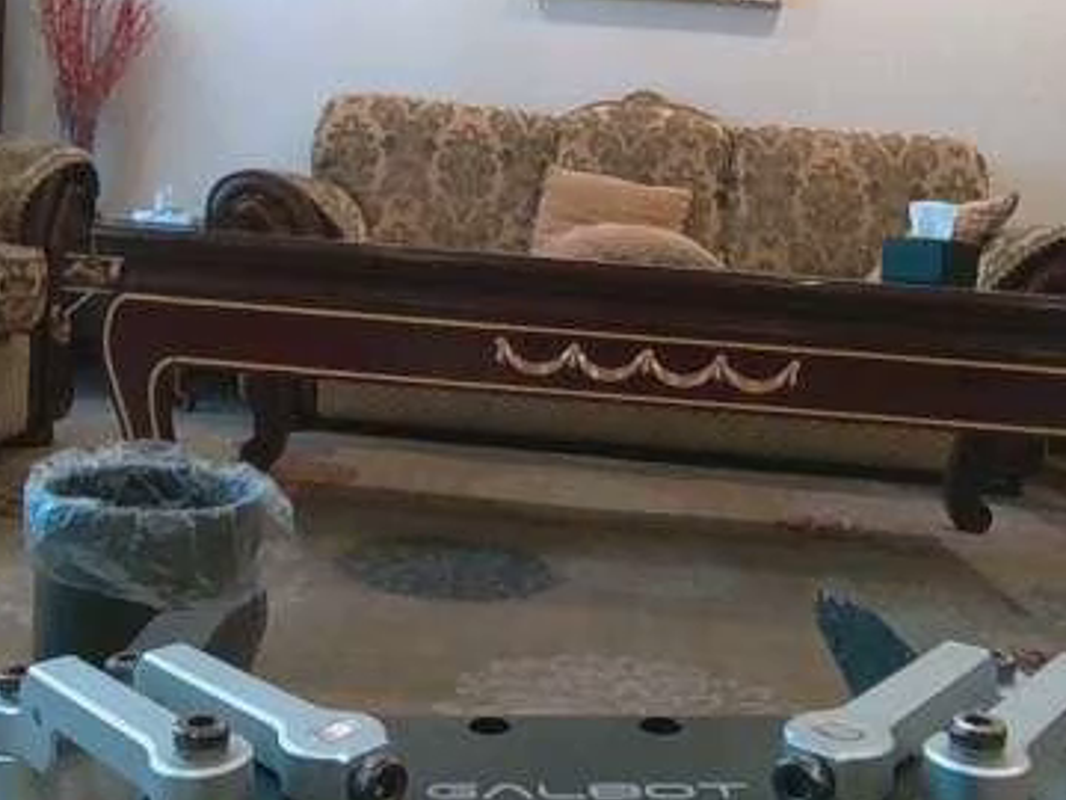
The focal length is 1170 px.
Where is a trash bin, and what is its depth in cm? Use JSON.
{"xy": [143, 531], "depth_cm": 106.7}
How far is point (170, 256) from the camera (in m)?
1.771
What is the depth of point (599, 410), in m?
2.971
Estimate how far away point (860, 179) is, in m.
3.474
